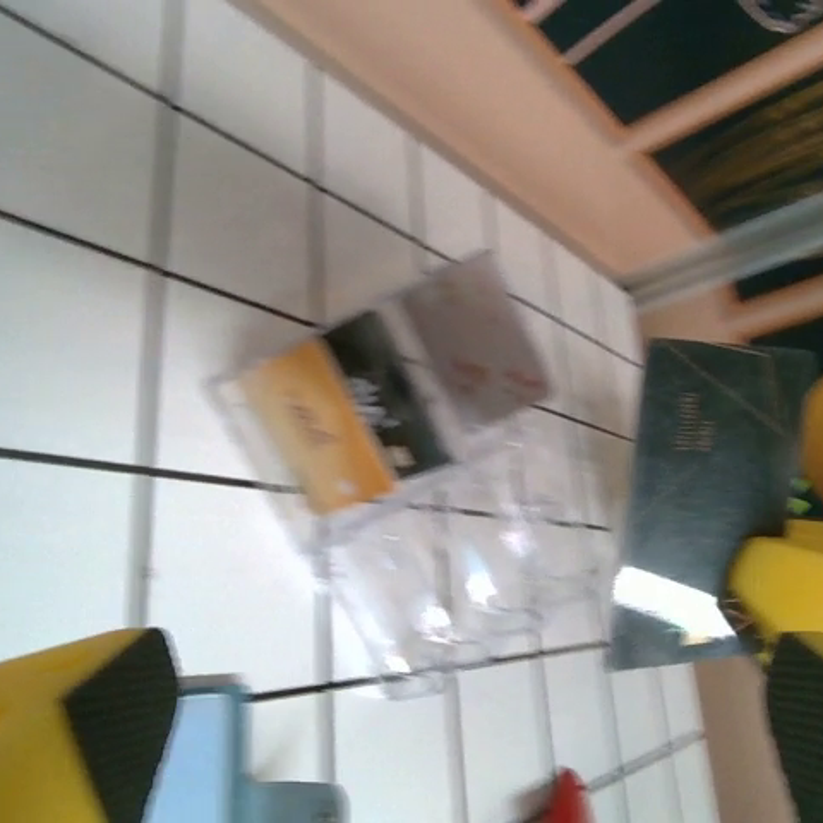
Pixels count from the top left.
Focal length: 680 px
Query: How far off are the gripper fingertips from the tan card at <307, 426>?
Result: It measures 26.0 cm.
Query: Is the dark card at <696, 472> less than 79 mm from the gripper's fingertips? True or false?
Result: False
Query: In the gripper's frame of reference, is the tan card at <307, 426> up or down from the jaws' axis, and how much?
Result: You'd move 8.4 cm down.
